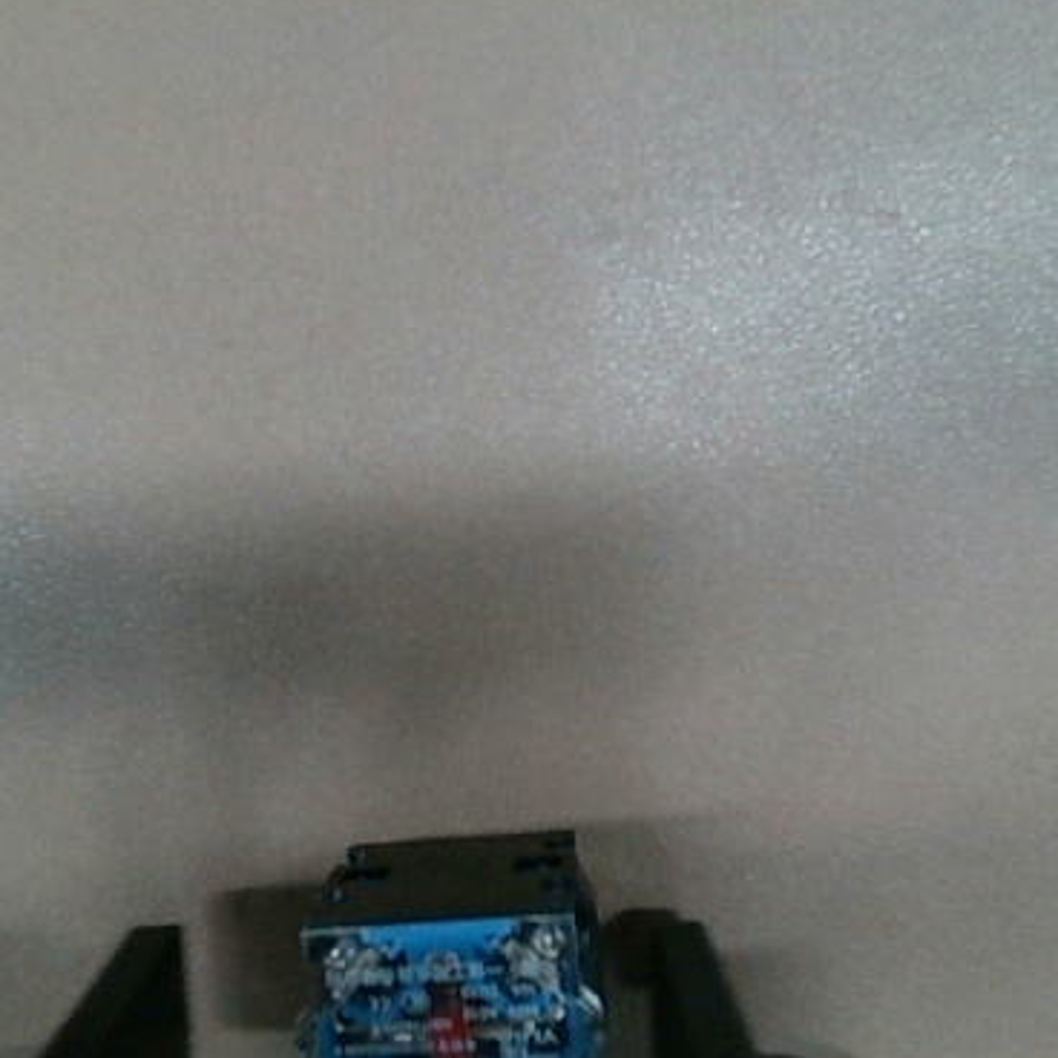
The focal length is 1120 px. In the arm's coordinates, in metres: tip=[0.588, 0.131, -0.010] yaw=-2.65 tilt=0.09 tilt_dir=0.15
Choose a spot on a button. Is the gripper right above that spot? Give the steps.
Button: at (438, 1047)
Where the gripper would land: (416, 967)
Error right in the image ≈ 0.007 m
Error up in the image ≈ 0.004 m
Image right, in the arm's axes = (cos(yaw), sin(yaw)) = (cos(-2.65), sin(-2.65)) = (-0.882, -0.472)
Image up, in the arm's axes = (-sin(yaw), cos(yaw)) = (0.472, -0.882)
Move = error right * image right + error up * image up = 0.007 * (-0.882, -0.472) + 0.004 * (0.472, -0.882) = (-0.004, -0.007) m
Target = tip + move = (0.588, 0.131) + (-0.004, -0.007) = (0.584, 0.124) m
Distance to move = sqrt((-0.004)^2 + (-0.007)^2) = 0.008 m
Lined up (within 0.02 m)? 0.008 < 0.02, so yes
